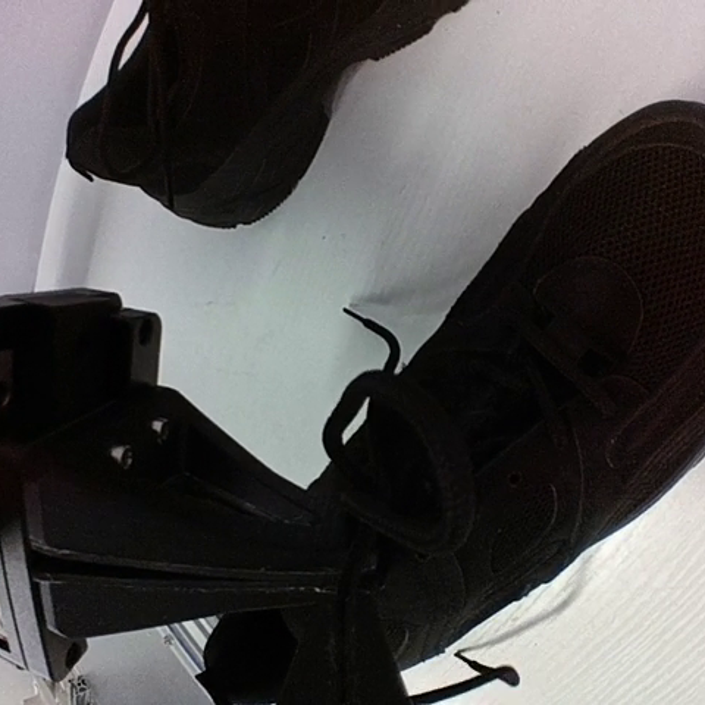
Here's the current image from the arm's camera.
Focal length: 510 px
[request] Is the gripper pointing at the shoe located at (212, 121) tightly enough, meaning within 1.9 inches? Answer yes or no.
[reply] No.
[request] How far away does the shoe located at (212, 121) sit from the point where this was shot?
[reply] 8.1 inches.
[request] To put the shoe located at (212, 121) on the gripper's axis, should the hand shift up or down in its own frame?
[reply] Up.
